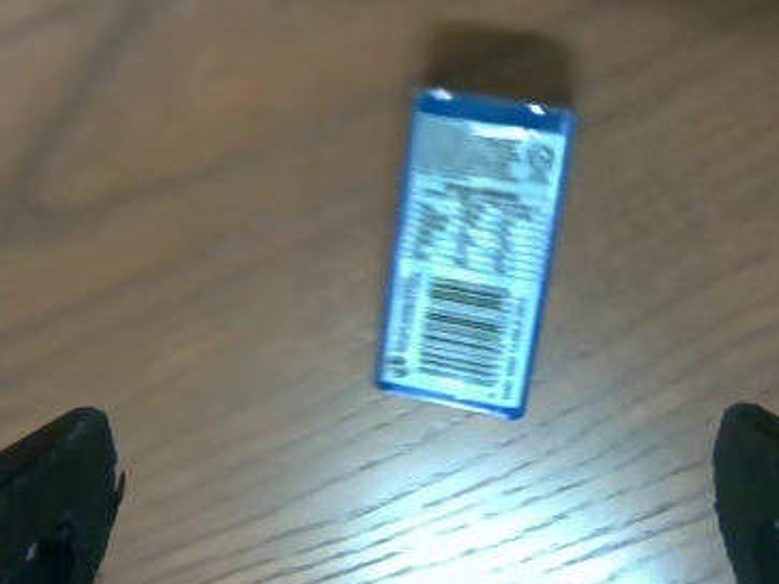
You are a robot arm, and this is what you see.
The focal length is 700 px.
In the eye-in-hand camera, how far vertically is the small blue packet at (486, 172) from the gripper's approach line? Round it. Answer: 0.01 metres up
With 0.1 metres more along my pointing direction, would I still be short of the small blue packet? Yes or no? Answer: no
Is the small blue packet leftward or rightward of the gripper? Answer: right
